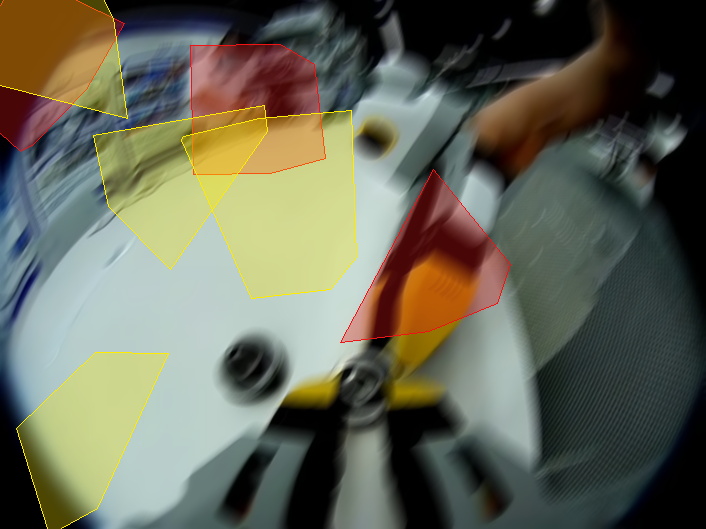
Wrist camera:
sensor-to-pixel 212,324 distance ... 169 mm
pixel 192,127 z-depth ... 994 mm
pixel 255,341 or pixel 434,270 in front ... pixel 434,270
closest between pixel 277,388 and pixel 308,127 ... pixel 277,388
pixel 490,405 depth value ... 119 mm
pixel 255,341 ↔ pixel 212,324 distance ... 64 mm
